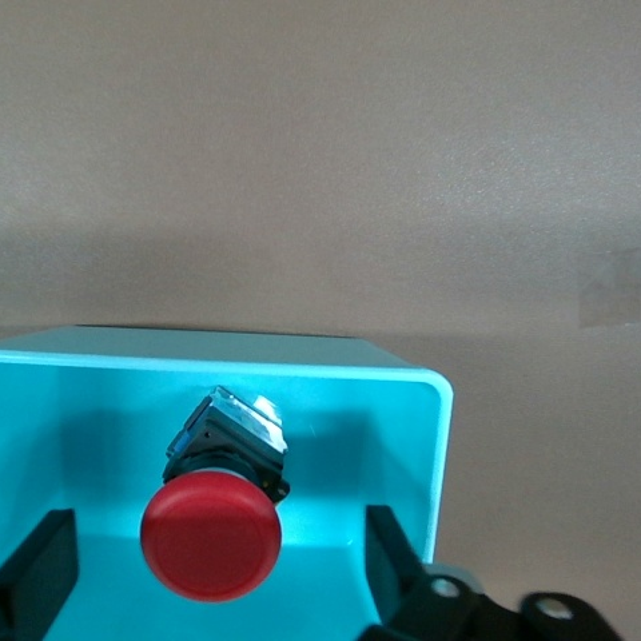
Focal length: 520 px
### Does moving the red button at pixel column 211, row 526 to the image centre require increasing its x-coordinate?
yes

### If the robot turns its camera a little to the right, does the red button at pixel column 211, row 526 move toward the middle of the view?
no

